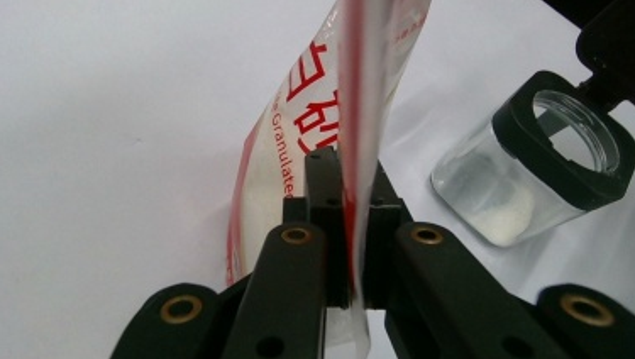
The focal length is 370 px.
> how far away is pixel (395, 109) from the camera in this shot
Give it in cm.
About 29.3 cm
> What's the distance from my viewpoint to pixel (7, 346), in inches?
About 5.8 in
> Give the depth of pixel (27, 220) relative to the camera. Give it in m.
About 0.170 m
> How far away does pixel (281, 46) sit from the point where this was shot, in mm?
About 286 mm
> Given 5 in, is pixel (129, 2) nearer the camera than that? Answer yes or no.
No
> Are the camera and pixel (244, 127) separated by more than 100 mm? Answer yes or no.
Yes
